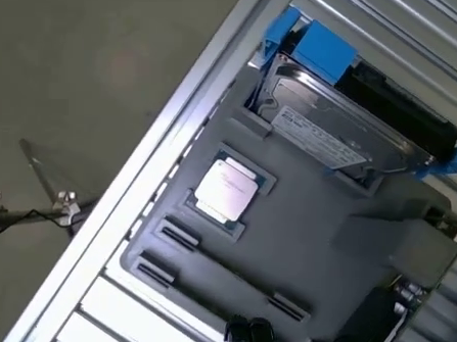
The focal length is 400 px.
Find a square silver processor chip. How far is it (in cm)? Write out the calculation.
Pixel: (225, 193)
Endpoints: (209, 216), (242, 166)
Size in the image = √((242 - 209)² + (216 - 166)²) = 60 px
Physical size ≈ 4.9 cm
Distance from the camera = focal length × physical size / size in the image = 400 × 4.9 / 60 = 32.7 cm
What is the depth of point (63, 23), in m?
1.21
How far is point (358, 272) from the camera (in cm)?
34.2
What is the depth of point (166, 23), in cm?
120.1
